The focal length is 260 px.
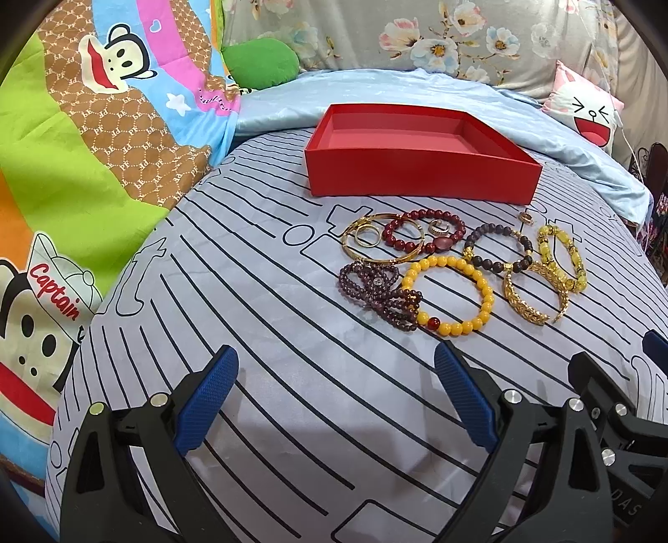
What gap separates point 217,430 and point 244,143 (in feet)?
1.414

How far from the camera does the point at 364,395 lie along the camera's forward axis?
0.385 feet

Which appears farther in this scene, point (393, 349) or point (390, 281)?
point (390, 281)

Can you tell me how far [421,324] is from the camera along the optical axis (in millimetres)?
140

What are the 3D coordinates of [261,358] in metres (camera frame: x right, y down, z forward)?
(-0.041, 0.049, 0.135)

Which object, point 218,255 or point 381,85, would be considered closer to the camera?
point 218,255

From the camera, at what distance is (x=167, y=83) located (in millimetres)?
315

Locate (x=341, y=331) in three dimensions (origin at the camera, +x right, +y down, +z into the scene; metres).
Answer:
(0.004, 0.034, 0.144)

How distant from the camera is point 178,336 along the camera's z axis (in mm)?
145

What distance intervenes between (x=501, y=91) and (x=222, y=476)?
55.05 inches

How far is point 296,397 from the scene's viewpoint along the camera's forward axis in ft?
0.390

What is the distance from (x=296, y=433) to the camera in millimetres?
105

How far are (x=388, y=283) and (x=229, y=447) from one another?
0.130m

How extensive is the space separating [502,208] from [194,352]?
0.955 feet

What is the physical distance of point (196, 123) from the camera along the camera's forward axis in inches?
14.95

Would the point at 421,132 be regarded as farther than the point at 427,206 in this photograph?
Yes

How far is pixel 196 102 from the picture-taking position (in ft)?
1.297

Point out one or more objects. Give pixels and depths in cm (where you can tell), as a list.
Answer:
- thin gold bangle (375,244)
- purple bead bracelet (378,290)
- striped bed sheet (259,317): 15.4 cm
- orange-yellow bead bracelet (449,294)
- dark red bead bracelet (424,232)
